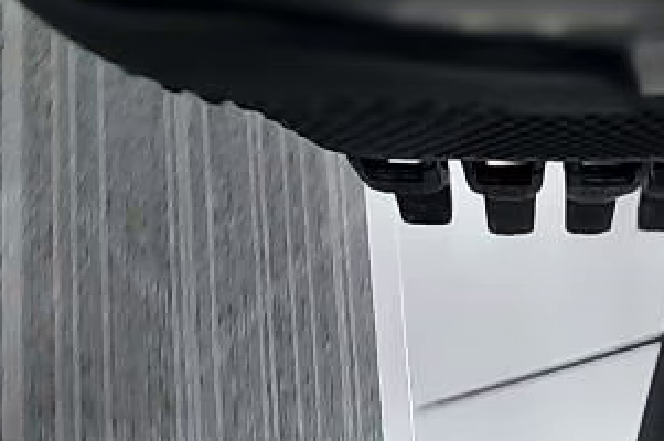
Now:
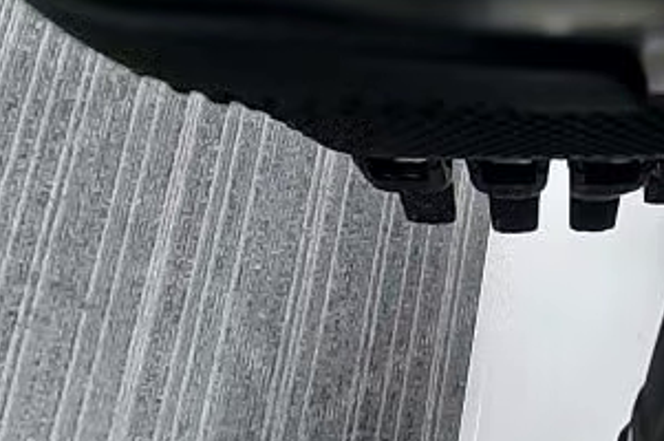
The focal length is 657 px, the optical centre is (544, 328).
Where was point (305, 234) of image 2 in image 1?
[170, 151]
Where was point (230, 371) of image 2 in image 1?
[123, 298]
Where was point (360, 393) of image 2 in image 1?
[269, 302]
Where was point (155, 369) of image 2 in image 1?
[37, 306]
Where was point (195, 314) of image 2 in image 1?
[68, 245]
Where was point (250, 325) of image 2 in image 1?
[133, 250]
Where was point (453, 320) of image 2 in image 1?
[343, 222]
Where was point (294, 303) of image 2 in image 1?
[176, 222]
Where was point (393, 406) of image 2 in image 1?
[304, 311]
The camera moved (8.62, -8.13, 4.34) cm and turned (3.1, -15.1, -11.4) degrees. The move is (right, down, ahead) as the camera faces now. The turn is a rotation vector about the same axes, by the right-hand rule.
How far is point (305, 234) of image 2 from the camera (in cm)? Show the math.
Same point in image 1: (170, 151)
Lens distortion: small
With the camera's turn undone = (170, 151) rotated by (-3.1, 15.1, 11.4) degrees = (409, 157)
Shift in x = 409 − 305 = 104 px
Pixels from centre = 409 − 544 = -135 px
Depth = (focal length × move right − pixels from centre × move ahead) / shift = (657 × 8.62 − (-135) × 4.34) / 104 = (5663.34 − (-585.9)) / 104 = 6249.24 / 104 = 60.1 cm
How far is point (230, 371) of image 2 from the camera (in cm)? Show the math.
Same point in image 1: (123, 298)
Lens distortion: small
With the camera's turn undone = (123, 298) rotated by (-3.1, 15.1, 11.4) degrees = (345, 278)
Shift in x = 345 − 230 = 115 px
Pixels from centre = 345 − 544 = -199 px
Depth = (focal length × move right − pixels from centre × move ahead) / shift = (657 × 8.62 − (-199) × 4.34) / 115 = (5663.34 − (-863.66)) / 115 = 6527 / 115 = 56.8 cm
